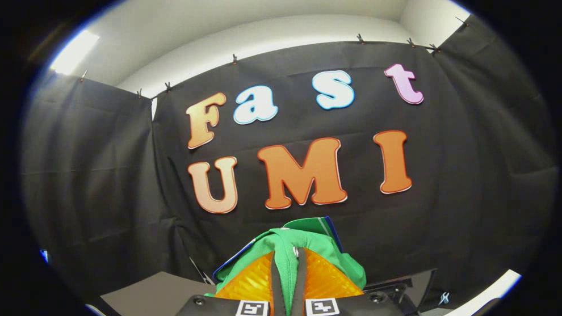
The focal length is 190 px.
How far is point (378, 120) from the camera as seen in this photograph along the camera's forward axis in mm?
782

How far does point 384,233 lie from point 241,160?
821 mm

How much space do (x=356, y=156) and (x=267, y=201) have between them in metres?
0.486

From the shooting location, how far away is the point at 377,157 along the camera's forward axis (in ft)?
2.504

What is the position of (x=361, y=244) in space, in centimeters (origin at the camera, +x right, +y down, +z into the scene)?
(38.2, 45.8, 72.5)

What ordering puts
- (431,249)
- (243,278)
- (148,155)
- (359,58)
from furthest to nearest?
1. (148,155)
2. (359,58)
3. (431,249)
4. (243,278)

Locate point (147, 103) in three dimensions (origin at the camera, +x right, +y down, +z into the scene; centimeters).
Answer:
(-95.8, -48.0, 102.7)

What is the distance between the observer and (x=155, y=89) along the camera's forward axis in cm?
124.5

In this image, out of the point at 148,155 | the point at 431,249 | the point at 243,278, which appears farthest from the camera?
the point at 148,155

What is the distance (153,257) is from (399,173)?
56.70 inches

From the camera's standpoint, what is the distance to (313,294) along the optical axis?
65 mm

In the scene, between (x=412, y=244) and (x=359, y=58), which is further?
(x=359, y=58)

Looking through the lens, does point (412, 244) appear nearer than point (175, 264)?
Yes

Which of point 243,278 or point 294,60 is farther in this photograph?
point 294,60

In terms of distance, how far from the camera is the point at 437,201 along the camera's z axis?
647 millimetres

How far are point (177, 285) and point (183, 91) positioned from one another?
1317 millimetres

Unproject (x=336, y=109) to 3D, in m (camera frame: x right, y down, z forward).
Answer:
(0.262, -0.272, 0.843)

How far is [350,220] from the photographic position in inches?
29.88

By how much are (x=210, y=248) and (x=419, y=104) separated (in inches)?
60.46

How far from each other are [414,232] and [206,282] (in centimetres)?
129.6

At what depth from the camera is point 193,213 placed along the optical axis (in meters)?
1.004

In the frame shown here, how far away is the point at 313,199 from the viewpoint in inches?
32.23

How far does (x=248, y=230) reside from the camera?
0.888 m
